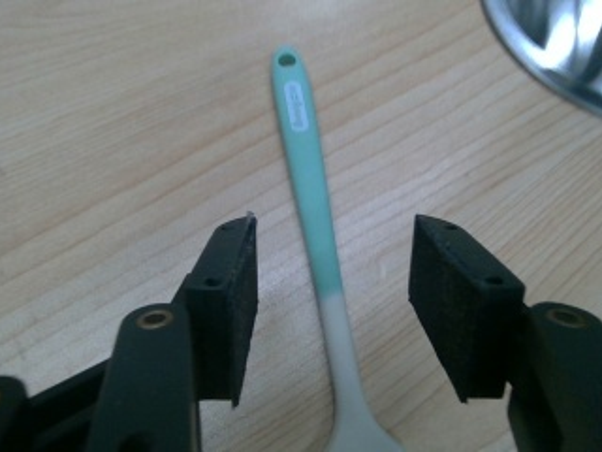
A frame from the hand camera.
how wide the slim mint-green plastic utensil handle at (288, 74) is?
~0.013m
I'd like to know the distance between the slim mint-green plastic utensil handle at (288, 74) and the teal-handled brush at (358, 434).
~0.136m
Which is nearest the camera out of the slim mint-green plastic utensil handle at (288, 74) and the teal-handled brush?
The teal-handled brush
